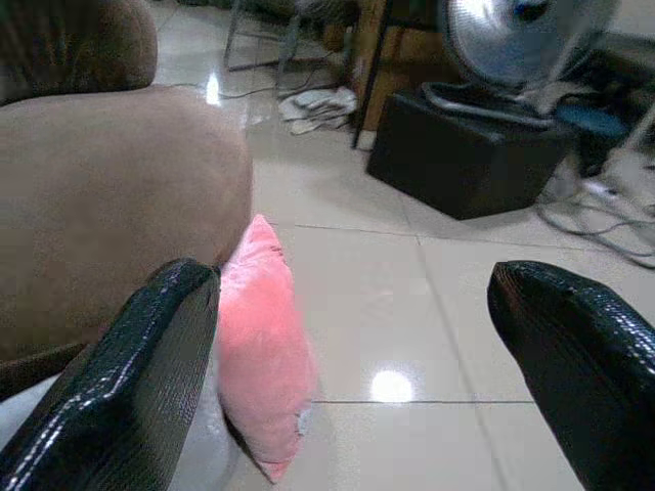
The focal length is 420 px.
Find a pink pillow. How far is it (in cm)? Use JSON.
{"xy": [267, 373], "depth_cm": 60.6}
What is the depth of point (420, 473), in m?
0.766
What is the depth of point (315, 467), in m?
0.738
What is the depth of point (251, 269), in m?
0.622
